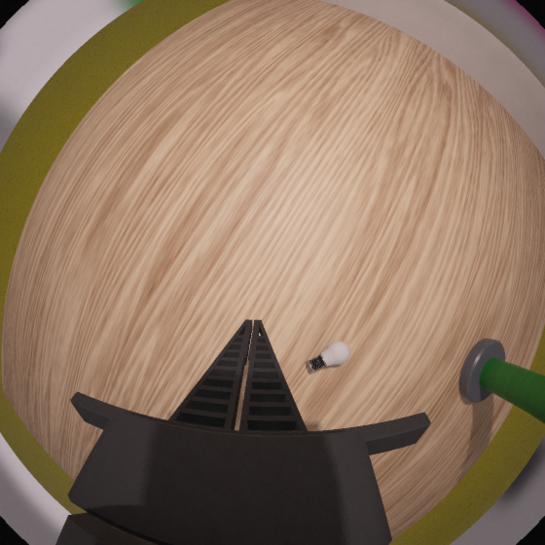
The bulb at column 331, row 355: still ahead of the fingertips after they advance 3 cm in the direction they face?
Yes.

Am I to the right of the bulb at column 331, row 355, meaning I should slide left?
No.

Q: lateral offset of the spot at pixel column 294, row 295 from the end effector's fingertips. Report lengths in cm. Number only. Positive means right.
3

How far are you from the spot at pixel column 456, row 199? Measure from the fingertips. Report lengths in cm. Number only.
29

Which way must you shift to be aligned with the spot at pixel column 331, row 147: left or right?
right

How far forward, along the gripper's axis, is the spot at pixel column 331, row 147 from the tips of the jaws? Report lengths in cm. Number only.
14

